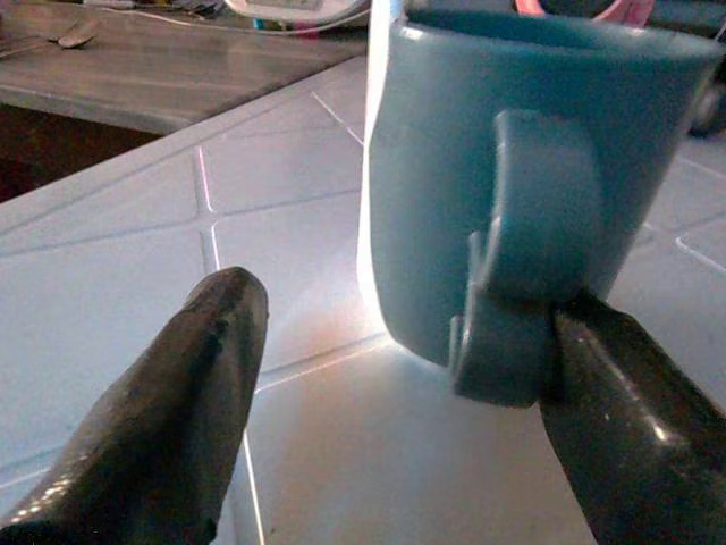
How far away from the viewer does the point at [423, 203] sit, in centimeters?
10.0
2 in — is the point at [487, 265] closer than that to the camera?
No
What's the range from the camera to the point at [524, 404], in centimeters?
8.5
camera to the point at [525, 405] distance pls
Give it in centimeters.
8.5
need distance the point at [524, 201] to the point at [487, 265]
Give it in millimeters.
12
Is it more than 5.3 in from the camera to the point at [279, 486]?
No
